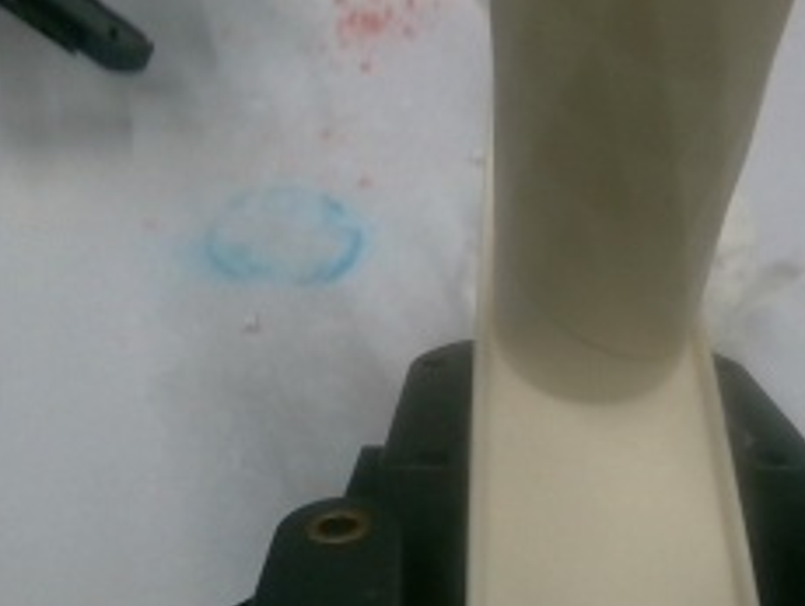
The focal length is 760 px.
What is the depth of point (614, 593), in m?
0.074
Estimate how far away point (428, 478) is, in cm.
8.1
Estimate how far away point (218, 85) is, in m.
0.285
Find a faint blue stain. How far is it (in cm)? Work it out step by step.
Location: (285, 236)
Edge pixels: (213, 227), (366, 242)
Size in the image = sqrt((366 - 213)**2 + (242 - 227)**2) = 154 px
True size ~ 4.9 cm
Distance from the camera = focal length * true size / size in the image = 760 * 4.9 / 154 = 24.2 cm
